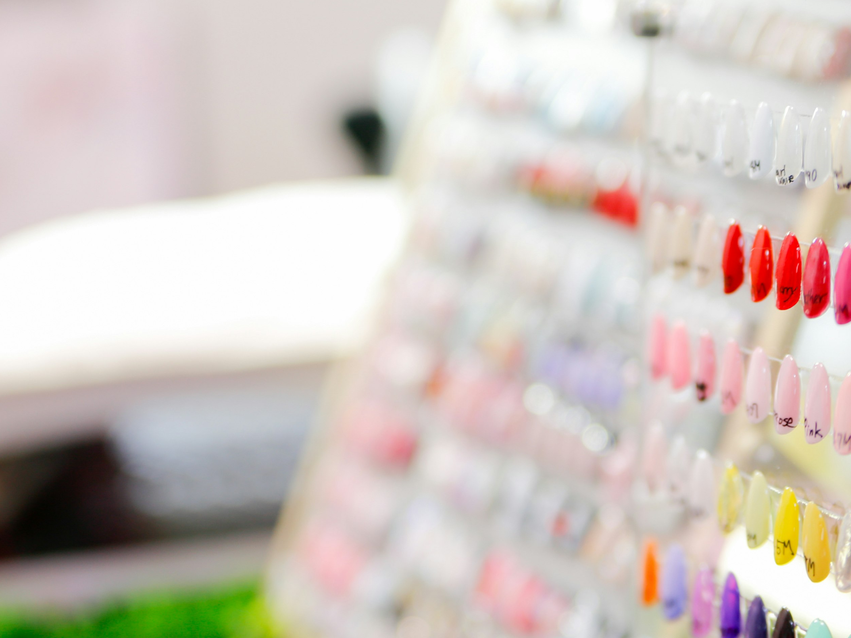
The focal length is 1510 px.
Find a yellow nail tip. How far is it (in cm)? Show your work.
Pixel: (815, 543)
Edges: (812, 503), (818, 582)
Apparent size = √((818 − 812)² + (582 − 503)²) = 79 px
Real size ≈ 2.4 cm
Depth = focal length × real size / apparent size = 1510 × 2.4 / 79 = 45.9 cm
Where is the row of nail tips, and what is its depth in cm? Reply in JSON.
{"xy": [824, 411], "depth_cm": 45.5}
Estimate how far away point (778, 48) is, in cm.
50.0
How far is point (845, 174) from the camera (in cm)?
44.2
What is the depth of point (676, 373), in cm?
51.5
